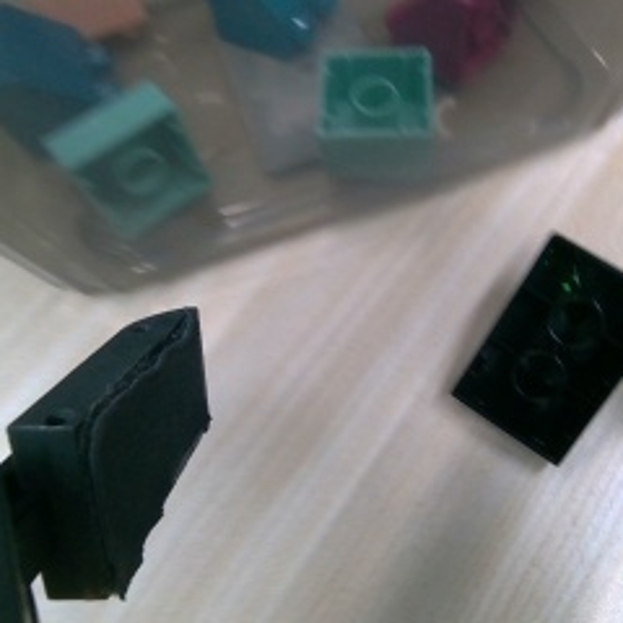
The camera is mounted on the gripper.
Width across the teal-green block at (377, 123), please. Approximately 3.1 centimeters
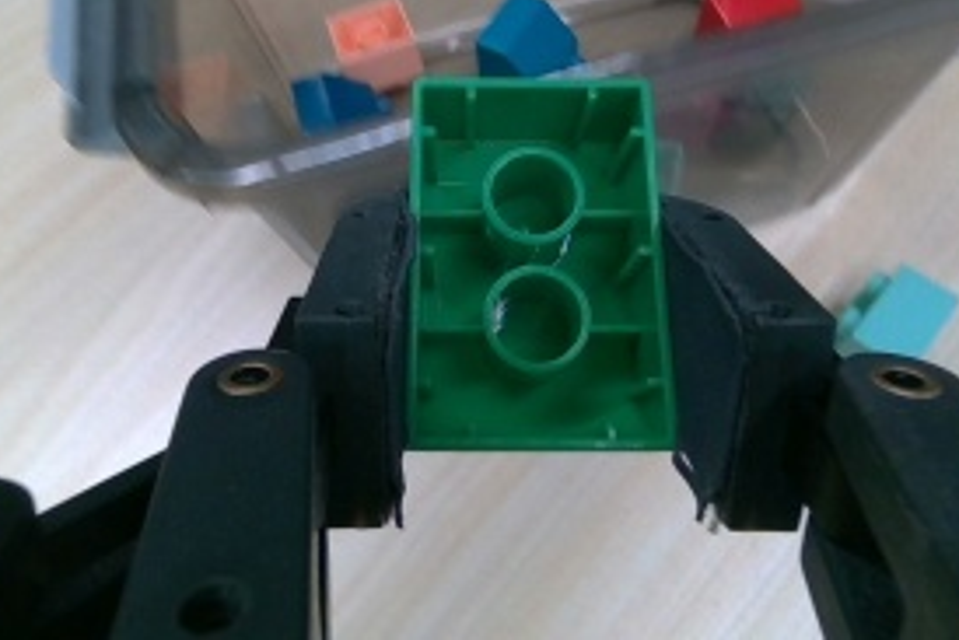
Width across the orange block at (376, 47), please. Approximately 3.1 centimeters
